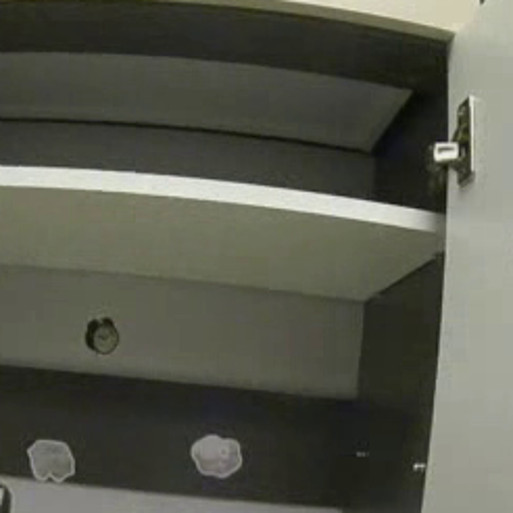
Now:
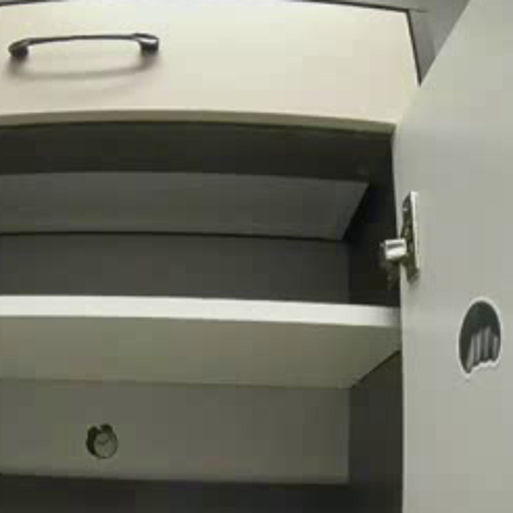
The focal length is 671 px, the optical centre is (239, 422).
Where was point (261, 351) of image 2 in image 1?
[288, 249]
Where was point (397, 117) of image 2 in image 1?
[457, 26]
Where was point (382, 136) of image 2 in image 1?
[439, 43]
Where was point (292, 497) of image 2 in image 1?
[297, 409]
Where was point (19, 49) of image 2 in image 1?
out of view
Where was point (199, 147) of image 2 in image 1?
[244, 31]
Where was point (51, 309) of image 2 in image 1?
[69, 182]
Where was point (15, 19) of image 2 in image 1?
out of view
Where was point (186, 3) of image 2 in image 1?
out of view
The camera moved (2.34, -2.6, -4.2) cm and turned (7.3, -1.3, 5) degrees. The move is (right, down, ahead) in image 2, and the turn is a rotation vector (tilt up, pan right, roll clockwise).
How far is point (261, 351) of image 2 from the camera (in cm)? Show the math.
In image 1: (288, 249)
Lens distortion: too large to triangulate
Depth by eye ≈ 63.5 cm
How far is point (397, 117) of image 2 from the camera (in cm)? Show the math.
In image 1: (457, 26)
Lens distortion: too large to triangulate
Depth by eye ≈ 53.7 cm
